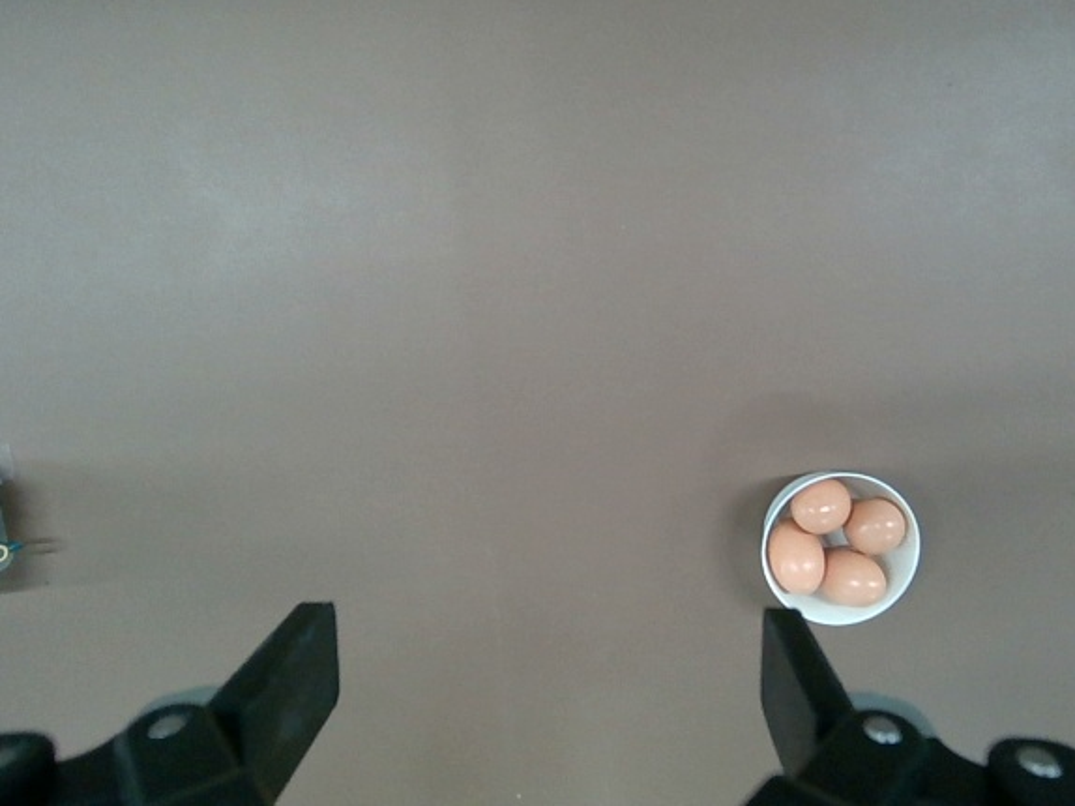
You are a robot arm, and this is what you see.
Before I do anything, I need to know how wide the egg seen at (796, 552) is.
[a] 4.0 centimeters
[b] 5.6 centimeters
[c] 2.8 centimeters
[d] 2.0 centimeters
a
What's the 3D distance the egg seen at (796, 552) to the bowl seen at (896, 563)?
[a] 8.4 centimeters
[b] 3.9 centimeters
a
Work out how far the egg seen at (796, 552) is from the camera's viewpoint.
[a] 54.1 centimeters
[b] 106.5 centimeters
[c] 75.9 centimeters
a
